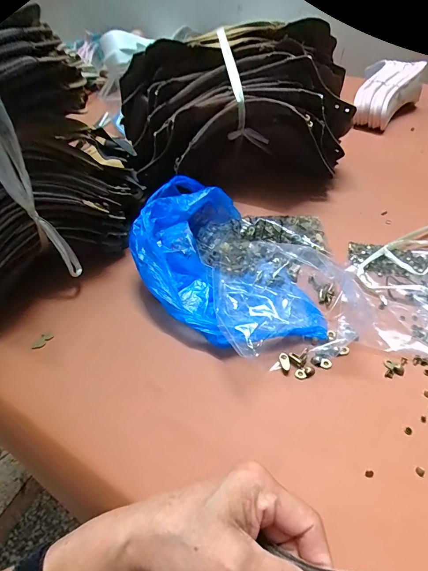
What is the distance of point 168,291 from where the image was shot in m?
0.346

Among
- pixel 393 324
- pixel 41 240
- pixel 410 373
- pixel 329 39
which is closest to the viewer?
pixel 410 373

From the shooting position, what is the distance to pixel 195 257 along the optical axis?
0.377 m

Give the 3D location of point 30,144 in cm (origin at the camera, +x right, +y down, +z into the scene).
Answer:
(-17.8, -13.6, 32.7)

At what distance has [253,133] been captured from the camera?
0.501m

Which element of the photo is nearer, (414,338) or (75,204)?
(414,338)

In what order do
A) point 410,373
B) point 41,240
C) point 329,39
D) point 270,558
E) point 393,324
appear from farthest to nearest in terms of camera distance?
1. point 329,39
2. point 41,240
3. point 393,324
4. point 410,373
5. point 270,558

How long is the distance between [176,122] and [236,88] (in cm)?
10.2

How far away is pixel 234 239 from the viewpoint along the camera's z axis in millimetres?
436

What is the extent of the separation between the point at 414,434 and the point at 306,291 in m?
0.165

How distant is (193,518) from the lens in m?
0.183

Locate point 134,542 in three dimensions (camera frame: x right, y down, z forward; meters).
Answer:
(-0.044, 0.141, 0.186)

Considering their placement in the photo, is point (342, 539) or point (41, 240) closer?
point (342, 539)

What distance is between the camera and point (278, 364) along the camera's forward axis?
31.7 cm

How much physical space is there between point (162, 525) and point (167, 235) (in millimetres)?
283

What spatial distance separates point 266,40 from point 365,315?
391mm

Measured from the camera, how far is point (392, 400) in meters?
0.290

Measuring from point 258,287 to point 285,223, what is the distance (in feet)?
0.343

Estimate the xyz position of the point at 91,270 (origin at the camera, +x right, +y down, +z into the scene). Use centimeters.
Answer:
(-15.8, -1.9, 43.7)

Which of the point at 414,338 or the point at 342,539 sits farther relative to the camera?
the point at 414,338

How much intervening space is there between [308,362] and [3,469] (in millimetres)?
1178

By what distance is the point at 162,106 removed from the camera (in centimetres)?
45.4

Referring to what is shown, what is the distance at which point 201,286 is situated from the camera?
0.368 m
